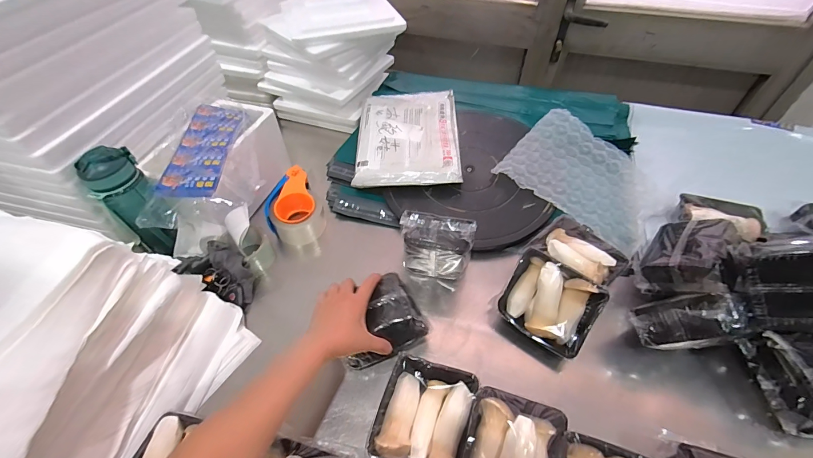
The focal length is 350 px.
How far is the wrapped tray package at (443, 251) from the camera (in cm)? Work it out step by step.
Opposite edges: (452, 217), (452, 291)
Actual size ≈ 13.2 cm
Apparent size = 291 - 217 = 74 px
Depth = focal length * actual size / apparent size = 350 * 13.2 / 74 = 62.4 cm
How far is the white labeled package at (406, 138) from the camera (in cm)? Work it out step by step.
Opposite edges: (358, 138), (458, 139)
Actual size ≈ 23.8 cm
Apparent size = sqrt((458 - 358)^2 + (139 - 138)^2) = 100 px
Depth = focal length * actual size / apparent size = 350 * 23.8 / 100 = 83.3 cm
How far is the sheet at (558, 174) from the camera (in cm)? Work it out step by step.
Opposite edges: (507, 154), (643, 241)
Actual size ≈ 34.6 cm
Apparent size = sqrt((643 - 507)^2 + (241 - 154)^2) = 161 px
Depth = focal length * actual size / apparent size = 350 * 34.6 / 161 = 75.2 cm
